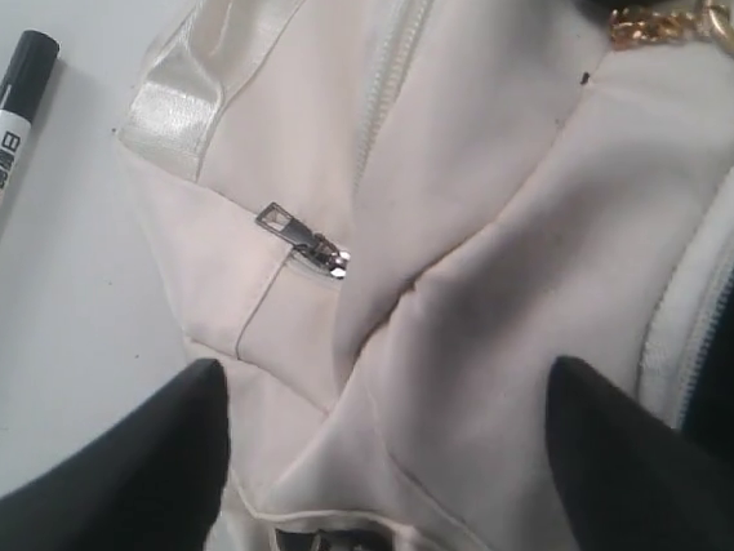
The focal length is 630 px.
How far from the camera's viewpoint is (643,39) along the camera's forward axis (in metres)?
0.137

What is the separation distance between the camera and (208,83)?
0.234 metres

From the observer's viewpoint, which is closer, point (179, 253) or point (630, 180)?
point (630, 180)

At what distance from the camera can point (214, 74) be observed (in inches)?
9.28

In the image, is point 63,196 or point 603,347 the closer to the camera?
point 603,347

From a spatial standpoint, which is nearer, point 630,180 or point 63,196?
point 630,180

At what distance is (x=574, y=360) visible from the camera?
0.364 feet

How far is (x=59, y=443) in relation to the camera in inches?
8.75

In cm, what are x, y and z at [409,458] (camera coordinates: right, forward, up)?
(0.9, 13.0, -3.6)

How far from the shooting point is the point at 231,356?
8.17 inches

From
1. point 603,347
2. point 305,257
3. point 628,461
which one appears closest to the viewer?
point 628,461

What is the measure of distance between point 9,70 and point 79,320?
92 millimetres

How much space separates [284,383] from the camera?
0.655 feet

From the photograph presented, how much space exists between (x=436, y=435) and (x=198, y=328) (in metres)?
0.111

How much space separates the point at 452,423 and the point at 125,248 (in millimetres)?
162

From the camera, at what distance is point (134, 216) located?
244 mm

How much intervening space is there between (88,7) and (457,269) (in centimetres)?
20.8

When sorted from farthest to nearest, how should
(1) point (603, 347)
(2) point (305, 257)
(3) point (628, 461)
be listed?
1. (2) point (305, 257)
2. (1) point (603, 347)
3. (3) point (628, 461)

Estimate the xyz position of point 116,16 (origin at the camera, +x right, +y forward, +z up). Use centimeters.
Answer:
(-10.1, 25.4, 10.5)

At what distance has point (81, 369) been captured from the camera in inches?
9.01

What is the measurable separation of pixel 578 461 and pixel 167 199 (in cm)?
17.5

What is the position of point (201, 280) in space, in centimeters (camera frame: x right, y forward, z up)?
(-5.6, 21.8, -0.2)

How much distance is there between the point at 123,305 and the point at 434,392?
15.2 centimetres
